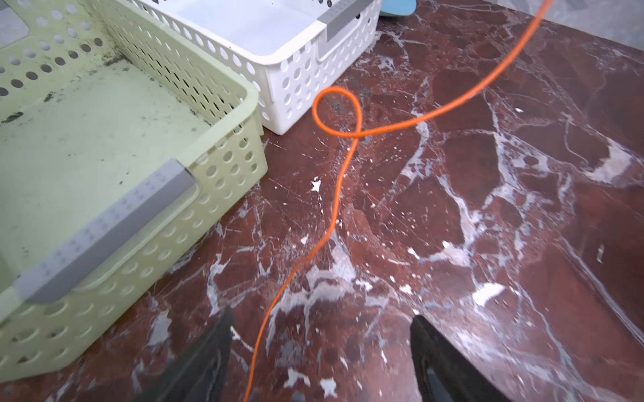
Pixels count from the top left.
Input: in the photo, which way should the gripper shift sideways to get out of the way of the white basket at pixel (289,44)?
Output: Right
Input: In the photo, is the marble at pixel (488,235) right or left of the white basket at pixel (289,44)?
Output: Right
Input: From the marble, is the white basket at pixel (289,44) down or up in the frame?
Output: Up
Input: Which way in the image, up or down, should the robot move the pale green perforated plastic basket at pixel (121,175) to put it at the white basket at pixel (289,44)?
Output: Up
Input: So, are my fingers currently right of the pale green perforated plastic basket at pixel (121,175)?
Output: Yes
